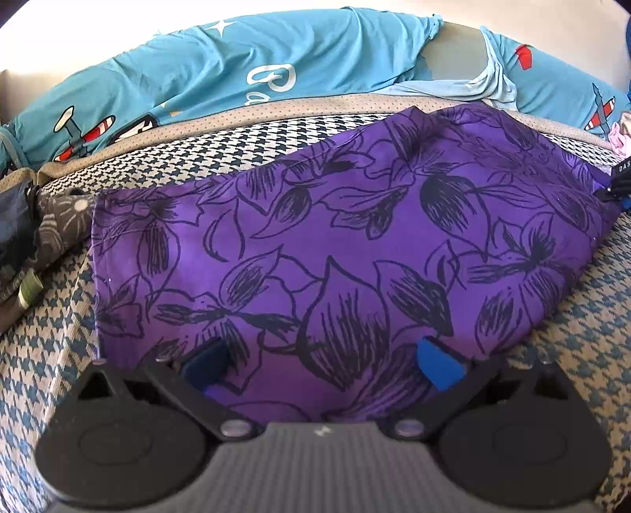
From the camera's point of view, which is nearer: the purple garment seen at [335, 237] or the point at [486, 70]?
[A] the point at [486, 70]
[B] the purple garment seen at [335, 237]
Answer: B
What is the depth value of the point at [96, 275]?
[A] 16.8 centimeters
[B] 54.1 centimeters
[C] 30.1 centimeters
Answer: A
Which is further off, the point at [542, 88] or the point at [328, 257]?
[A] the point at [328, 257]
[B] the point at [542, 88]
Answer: B
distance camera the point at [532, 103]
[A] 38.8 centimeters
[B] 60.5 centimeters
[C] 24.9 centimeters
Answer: A
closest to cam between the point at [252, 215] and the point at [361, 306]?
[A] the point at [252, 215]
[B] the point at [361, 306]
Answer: B
